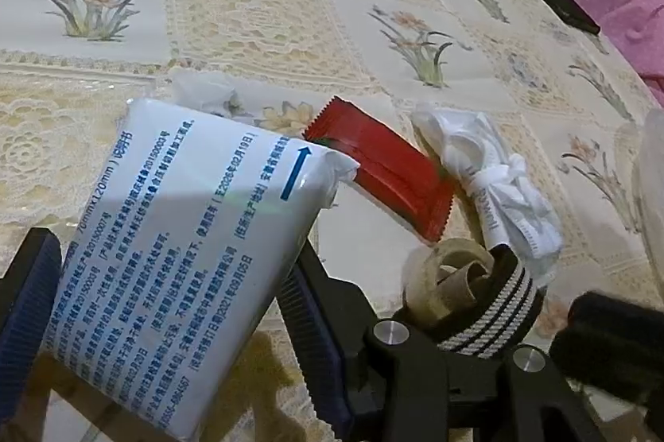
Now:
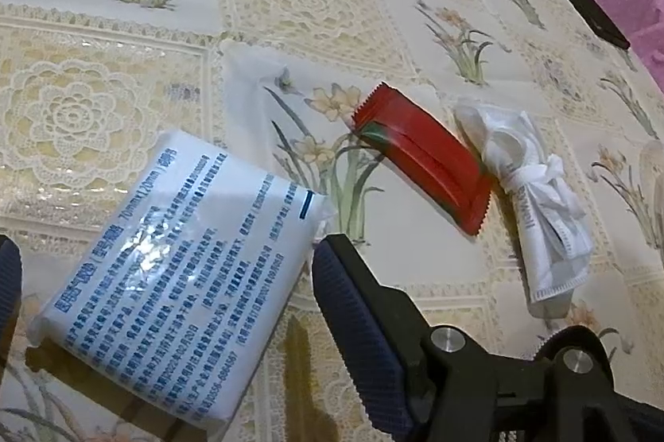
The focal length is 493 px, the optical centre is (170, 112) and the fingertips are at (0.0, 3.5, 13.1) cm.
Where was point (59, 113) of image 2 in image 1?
[11, 152]
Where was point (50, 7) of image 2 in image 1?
[0, 47]
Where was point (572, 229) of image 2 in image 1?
[537, 227]
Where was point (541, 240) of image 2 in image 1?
[506, 240]
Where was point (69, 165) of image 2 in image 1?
[22, 203]
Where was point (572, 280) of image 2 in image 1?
[542, 278]
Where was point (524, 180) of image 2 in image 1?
[485, 182]
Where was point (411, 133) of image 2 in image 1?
[364, 145]
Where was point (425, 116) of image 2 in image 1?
[379, 126]
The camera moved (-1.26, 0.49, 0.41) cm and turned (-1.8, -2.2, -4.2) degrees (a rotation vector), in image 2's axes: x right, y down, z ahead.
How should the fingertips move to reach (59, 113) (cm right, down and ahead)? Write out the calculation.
Match in image 1: (11, 152)
Lens distortion: too large to triangulate
Estimated depth ~ 16.6 cm
Right of the camera = (x - centre x) * depth / focal length = (59 - 170) * 16.6 / 493 = -3.7 cm
Down from the camera = (y - centre y) * depth / focal length = (113 - 112) * 16.6 / 493 = 0.0 cm
Offset = (right, down, depth) - fingertips = (-3.7, 0.0, 16.6) - (0.0, 3.5, 13.1) = (-3.7, -3.5, 3.5) cm
Is that point where the fingertips would close? no
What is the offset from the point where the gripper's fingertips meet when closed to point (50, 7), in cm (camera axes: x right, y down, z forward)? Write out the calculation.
Match in image 1: (0, 47)
Lens distortion: too large to triangulate
Estimated depth ~ 20.2 cm
Right of the camera ~ -5.1 cm
Down from the camera ~ -4.5 cm
Offset = (right, down, depth) - fingertips = (-5.1, -4.5, 20.2) - (0.0, 3.5, 13.1) = (-5.1, -8.0, 7.1) cm
Is that point where the fingertips would close? no
